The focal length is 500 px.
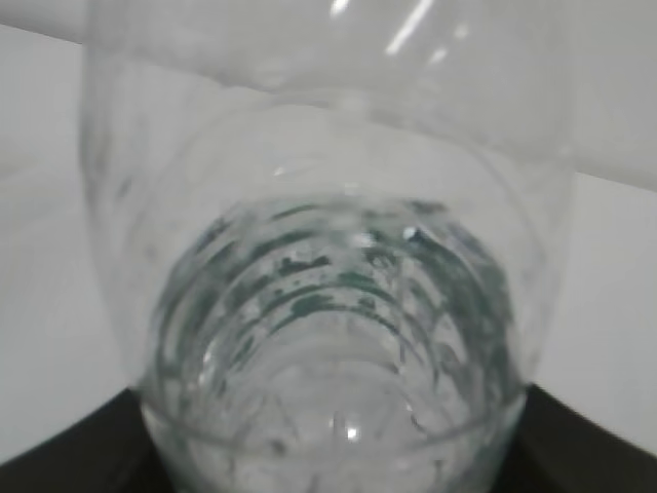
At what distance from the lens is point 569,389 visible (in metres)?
0.257

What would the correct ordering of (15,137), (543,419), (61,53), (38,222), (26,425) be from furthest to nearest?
(61,53) > (15,137) > (38,222) > (26,425) > (543,419)

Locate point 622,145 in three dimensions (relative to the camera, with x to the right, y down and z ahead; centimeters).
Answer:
(23.8, -6.7, 41.4)

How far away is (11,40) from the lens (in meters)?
0.667

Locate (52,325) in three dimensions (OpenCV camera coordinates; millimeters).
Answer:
(-153, 54, 280)

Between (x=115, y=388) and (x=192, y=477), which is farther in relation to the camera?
(x=115, y=388)

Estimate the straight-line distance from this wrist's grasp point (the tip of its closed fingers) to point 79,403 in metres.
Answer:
0.179

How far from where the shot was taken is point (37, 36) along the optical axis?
2.236ft

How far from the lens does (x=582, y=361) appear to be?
0.894 ft

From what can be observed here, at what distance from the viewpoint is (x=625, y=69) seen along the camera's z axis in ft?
1.251

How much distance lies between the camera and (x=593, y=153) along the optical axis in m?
0.428

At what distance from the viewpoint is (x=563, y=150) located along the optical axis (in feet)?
1.378

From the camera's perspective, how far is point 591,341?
0.930 feet

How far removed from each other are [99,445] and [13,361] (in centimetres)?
23.5

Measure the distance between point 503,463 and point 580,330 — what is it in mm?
248

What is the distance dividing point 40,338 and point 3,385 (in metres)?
0.031

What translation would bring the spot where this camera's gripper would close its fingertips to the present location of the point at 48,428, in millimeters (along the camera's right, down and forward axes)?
(-127, 66, 109)

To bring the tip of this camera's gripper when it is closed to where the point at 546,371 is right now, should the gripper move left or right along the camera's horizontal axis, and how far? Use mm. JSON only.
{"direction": "right", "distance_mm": 114}

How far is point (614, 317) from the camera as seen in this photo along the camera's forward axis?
0.980 feet

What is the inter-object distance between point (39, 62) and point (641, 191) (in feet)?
2.138

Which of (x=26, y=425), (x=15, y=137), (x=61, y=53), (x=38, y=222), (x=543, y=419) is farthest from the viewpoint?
(x=61, y=53)

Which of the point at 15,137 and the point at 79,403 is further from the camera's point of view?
the point at 15,137

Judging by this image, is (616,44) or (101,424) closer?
(101,424)

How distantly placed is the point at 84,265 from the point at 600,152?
405mm

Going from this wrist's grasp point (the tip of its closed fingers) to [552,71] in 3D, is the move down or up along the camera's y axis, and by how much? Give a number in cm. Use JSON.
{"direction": "up", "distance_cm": 14.4}

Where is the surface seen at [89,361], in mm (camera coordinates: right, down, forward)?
(-124, 69, 262)

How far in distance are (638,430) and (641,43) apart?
0.900ft
